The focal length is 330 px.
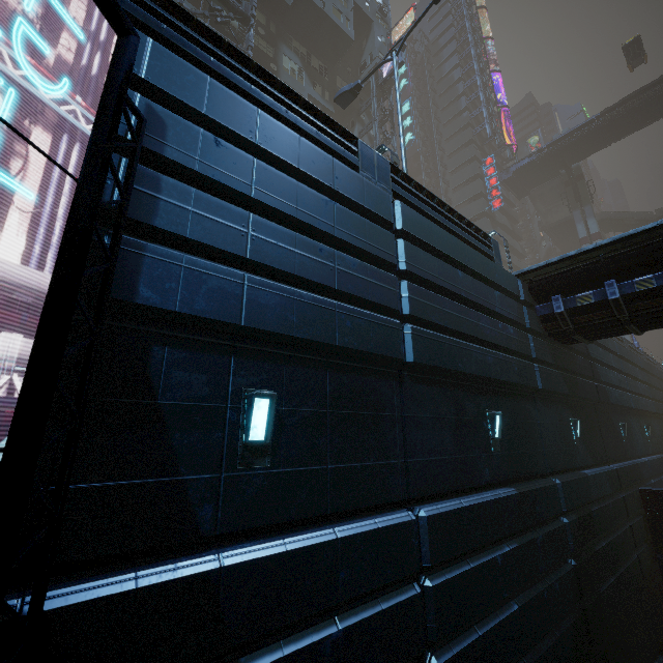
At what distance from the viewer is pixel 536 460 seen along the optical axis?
8750 millimetres

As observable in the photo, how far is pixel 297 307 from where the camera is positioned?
4.64 meters

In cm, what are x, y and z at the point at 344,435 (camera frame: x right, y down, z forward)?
(19, 154, 489)

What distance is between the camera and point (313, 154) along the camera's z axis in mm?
5641

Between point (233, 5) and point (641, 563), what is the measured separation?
3631 cm

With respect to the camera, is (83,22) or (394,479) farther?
(394,479)

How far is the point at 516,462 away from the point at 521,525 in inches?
56.4

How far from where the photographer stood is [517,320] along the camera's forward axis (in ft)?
31.8

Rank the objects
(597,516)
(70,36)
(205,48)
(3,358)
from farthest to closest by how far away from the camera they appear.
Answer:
1. (597,516)
2. (205,48)
3. (70,36)
4. (3,358)

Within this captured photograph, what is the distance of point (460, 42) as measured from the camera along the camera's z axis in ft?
169

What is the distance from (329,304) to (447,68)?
65.3 meters

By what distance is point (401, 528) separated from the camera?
4.88 m

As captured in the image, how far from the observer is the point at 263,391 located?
4219 millimetres

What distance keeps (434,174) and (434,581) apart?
5481 cm

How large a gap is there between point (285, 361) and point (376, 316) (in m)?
1.92

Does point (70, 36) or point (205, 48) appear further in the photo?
point (205, 48)

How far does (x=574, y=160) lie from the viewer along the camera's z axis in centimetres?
4322

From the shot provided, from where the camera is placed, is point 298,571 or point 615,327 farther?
point 615,327

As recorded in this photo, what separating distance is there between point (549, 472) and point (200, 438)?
10.2 m

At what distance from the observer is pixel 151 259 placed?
3.54m

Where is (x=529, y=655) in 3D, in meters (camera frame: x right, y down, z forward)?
(3.75, 6.11, 6.26)

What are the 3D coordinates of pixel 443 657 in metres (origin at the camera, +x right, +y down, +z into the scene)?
(1.64, 4.76, 4.84)

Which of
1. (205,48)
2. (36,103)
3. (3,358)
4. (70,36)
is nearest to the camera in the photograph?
(3,358)
